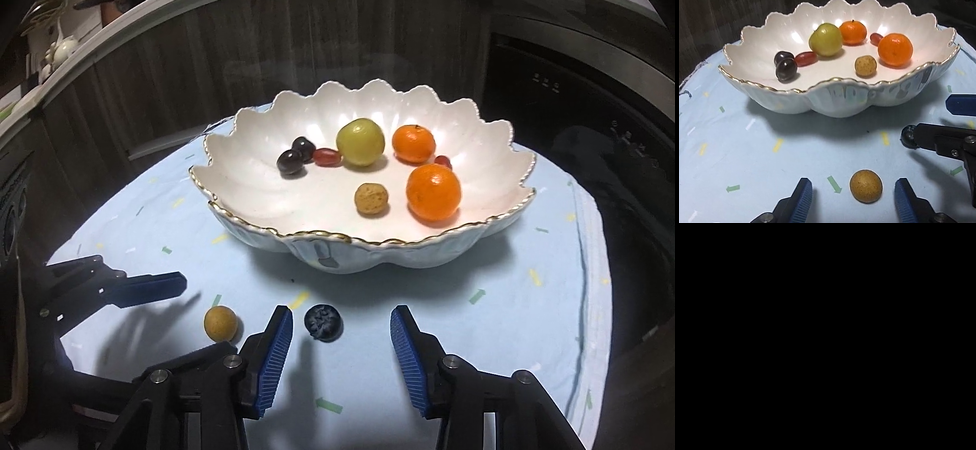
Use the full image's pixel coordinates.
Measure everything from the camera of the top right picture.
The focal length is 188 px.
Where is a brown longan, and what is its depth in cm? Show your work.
Pixel: (866, 186)
Endpoints: (849, 186), (882, 186)
Span in the image = 882 − 849 = 33 px
Actual span ≈ 2.2 cm
Distance = focal length × actual span / span in the image = 188 × 2.2 / 33 = 12.5 cm
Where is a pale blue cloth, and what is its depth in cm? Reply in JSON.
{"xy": [712, 158], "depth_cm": 15.3}
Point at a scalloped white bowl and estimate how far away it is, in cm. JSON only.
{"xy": [824, 106], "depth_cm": 12.9}
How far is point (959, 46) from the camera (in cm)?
13.8
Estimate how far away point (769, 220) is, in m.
0.074
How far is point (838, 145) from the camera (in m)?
0.162
